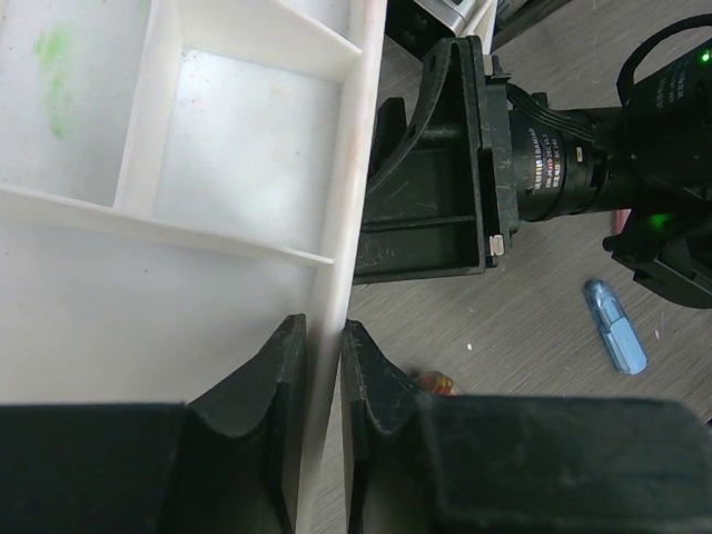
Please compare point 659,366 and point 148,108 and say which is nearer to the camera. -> The nearer one is point 148,108.
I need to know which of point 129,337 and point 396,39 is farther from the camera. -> point 396,39
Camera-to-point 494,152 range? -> Somewhere near 0.211 metres.
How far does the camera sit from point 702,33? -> The depth is 0.476 metres.
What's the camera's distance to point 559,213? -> Somewhere near 0.253 metres.
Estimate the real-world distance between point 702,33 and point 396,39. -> About 0.374 metres.
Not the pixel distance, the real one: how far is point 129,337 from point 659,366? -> I'd say 0.452 metres.
